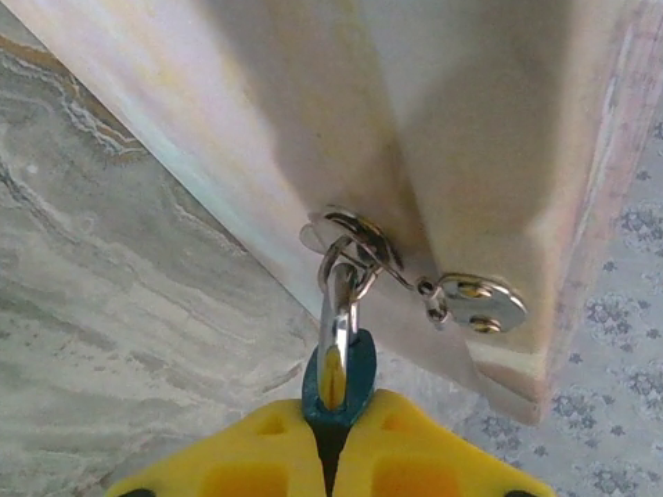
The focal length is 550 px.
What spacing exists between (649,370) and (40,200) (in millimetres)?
673

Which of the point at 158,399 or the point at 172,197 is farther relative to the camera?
the point at 158,399

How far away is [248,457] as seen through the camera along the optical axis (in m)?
0.071

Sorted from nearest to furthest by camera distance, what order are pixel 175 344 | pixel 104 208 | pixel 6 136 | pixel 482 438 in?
1. pixel 6 136
2. pixel 104 208
3. pixel 175 344
4. pixel 482 438

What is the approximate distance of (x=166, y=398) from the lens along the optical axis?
15.0 centimetres

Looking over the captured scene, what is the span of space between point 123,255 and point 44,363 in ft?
0.090

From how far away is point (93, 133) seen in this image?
103mm

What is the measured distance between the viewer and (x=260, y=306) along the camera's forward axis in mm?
175

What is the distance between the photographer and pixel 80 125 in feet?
0.330

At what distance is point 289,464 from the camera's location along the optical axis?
7.0cm

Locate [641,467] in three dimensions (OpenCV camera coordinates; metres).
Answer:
(0.338, 0.238, 0.602)

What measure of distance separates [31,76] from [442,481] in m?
0.090

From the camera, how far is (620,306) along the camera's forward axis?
2.086 feet

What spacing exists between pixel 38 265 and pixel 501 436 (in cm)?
65.9

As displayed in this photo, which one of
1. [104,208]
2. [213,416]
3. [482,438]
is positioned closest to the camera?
[104,208]

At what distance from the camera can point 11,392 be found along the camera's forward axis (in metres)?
0.107

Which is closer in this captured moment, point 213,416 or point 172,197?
point 172,197

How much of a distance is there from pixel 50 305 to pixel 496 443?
65.3 centimetres

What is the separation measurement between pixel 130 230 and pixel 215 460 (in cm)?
6.5

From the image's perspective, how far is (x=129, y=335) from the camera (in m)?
0.130

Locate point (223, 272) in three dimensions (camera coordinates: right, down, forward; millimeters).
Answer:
(-30, 7, 153)

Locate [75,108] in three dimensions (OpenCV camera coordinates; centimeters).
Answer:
(-4.8, -2.6, 9.8)

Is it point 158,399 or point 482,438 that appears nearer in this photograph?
point 158,399
